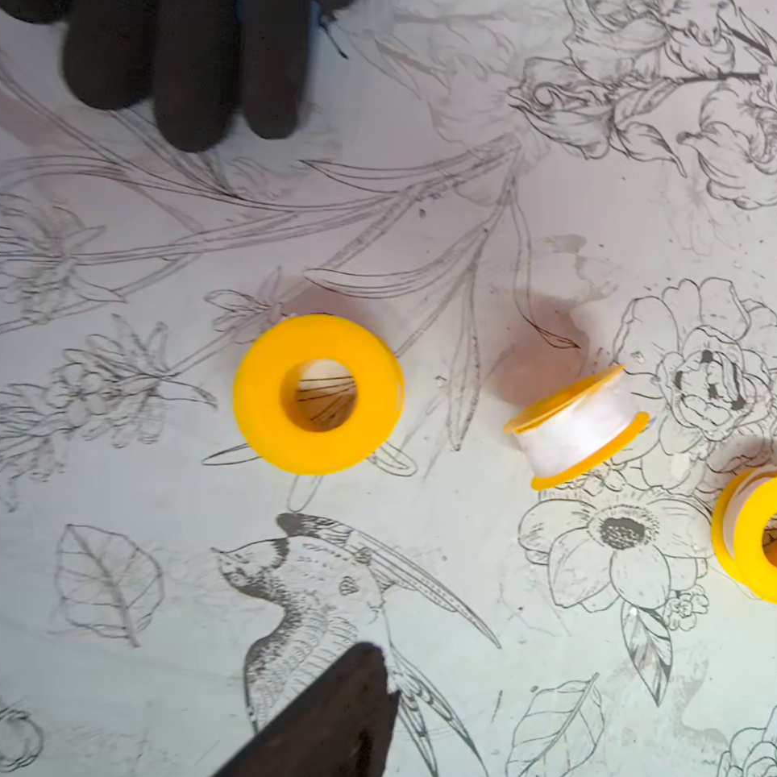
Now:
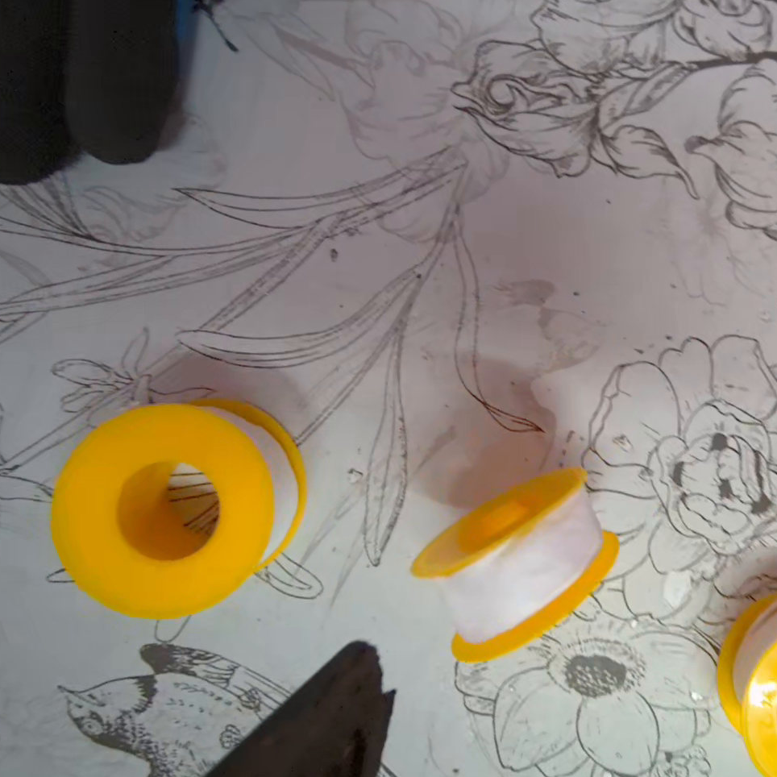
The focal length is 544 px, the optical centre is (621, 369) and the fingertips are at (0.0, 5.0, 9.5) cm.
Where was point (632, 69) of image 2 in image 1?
[637, 82]
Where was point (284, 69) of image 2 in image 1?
[383, 73]
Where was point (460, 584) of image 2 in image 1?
[542, 433]
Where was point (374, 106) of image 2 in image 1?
[450, 103]
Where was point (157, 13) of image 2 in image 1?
[301, 27]
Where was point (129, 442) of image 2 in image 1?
[291, 343]
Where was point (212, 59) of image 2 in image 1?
[328, 64]
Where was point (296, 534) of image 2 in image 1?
[396, 426]
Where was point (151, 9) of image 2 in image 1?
[297, 24]
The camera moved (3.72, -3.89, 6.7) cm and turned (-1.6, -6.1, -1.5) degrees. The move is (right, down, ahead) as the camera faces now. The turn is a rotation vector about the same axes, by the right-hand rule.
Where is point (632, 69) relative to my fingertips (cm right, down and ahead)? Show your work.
In image 1: (637, 82)
Lens distortion: small
With the camera's turn undone = (637, 82) rotated by (1.6, 6.1, 1.5) degrees = (704, 61)
Disparity in x = 704 - 632 = 72 px
Pixels from centre = 704 - 621 = 83 px
Depth = (focal length * move right - pixels from centre * move ahead) / disparity = (544 * 3.72 - 83 * 6.7) / 72 = (2023.68 - 556.1) / 72 = 1467.58 / 72 = 20.4 cm
Right of the camera: about 0.4 cm
Down from the camera: about -10.6 cm
From the fingertips = (right, down, depth) - fingertips = (0.4, -10.6, 20.4) - (0.0, 5.0, 9.5) = (0.4, -15.6, 10.9) cm
Between the fingers? no
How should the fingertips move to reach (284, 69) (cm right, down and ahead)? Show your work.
In image 1: (383, 73)
Lens distortion: small
With the camera's turn undone = (383, 73) rotated by (1.6, 6.1, 1.5) degrees = (454, 60)
Disparity in x = 454 - 284 = 170 px
Pixels from centre = 454 - 621 = -167 px
Depth = (focal length * move right - pixels from centre * move ahead) / disparity = (544 * 3.72 - (-167) * 6.7) / 170 = (2023.68 - (-1118.9)) / 170 = 3142.58 / 170 = 18.5 cm
Right of the camera: about -11.4 cm
Down from the camera: about -9.5 cm
From the fingertips = (right, down, depth) - fingertips = (-11.4, -9.5, 18.5) - (0.0, 5.0, 9.5) = (-11.4, -14.5, 9.0) cm
Between the fingers? no
